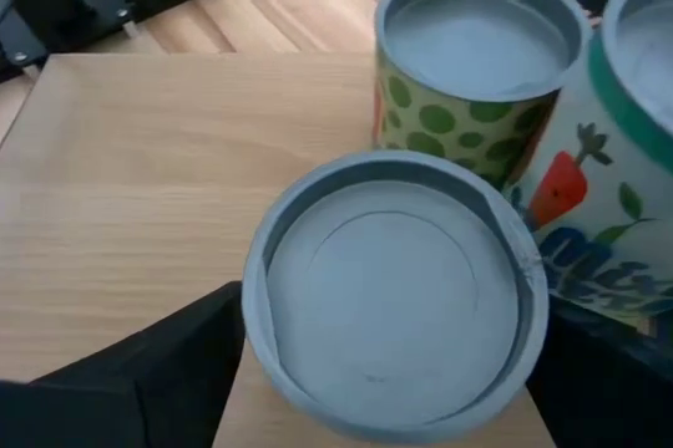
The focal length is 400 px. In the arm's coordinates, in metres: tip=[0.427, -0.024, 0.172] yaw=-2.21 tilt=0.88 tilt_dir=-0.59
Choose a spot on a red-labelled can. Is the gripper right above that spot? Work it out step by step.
Red-labelled can: pixel (395, 299)
Spot straight below the gripper: (379, 294)
Gap right in the image ≈ 0.003 m
Gap up in the image ≈ -0.008 m
Image right, in the arm's axes = (cos(yaw), sin(yaw)) = (cos(-2.21), sin(-2.21)) = (-0.597, -0.803)
Image up, in the arm's axes = (-sin(yaw), cos(yaw)) = (0.803, -0.597)
Move = gap right · image right + gap up · image up = 0.003 · (-0.597, -0.803) + (-0.008) · (0.803, -0.597) = (-0.008, 0.002) m
Goal = tip + move = (0.427, -0.024) + (-0.008, 0.002) = (0.419, -0.022) m
Length of the move = √((-0.008)² + 0.002²) = 0.008 m
Lined up (within 0.02 m)? 0.008 < 0.02, so yes
